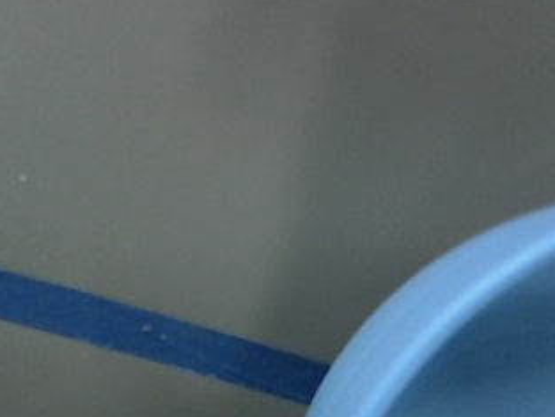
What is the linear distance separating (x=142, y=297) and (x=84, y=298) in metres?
0.013

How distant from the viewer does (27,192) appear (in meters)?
0.169

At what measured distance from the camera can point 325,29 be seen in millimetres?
181

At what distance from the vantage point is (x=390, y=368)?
136mm

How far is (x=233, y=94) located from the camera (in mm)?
178

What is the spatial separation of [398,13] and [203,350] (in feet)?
0.280

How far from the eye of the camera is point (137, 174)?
0.175 meters

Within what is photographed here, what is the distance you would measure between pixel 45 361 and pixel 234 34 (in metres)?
0.081

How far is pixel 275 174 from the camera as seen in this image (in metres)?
0.183

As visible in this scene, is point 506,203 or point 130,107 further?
point 506,203

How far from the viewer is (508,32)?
192 millimetres

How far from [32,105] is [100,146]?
0.63 inches

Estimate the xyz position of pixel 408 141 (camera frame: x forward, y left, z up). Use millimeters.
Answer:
(190, -29, 15)

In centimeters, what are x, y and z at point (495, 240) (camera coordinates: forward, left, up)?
(16.0, -4.1, -0.6)

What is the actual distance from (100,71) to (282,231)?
0.173 feet

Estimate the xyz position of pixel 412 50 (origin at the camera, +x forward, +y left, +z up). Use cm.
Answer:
(18.7, -2.9, 3.4)

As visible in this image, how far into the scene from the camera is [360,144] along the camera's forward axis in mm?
187

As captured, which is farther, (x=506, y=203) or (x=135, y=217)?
(x=506, y=203)

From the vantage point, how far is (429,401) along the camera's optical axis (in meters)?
0.178

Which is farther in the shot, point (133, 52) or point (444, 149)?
point (444, 149)

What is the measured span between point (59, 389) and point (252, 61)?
8.3 centimetres
